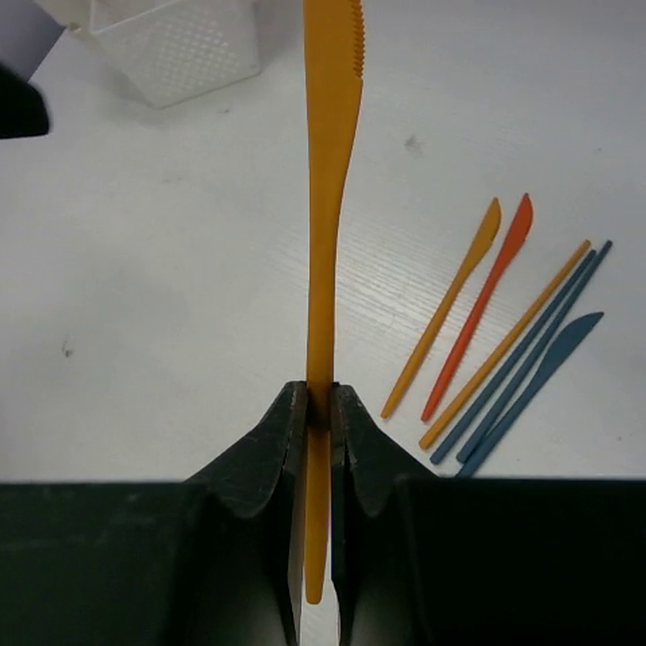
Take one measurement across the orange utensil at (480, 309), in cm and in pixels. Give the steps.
Physical size ≈ 17.7 cm
Endpoints: (430, 417), (531, 203)
Size in the image = √((531 − 430)² + (417 − 203)²) = 237 px
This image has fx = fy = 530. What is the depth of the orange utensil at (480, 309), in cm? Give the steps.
Distance from the camera = focal length × physical size / size in the image = 530 × 17.7 / 237 = 39.6 cm
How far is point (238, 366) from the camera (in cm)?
42.4
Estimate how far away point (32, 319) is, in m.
0.505
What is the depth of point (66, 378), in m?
0.471
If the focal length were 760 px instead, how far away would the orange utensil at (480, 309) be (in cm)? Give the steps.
Distance from the camera = focal length × physical size / size in the image = 760 × 17.7 / 237 = 56.8 cm
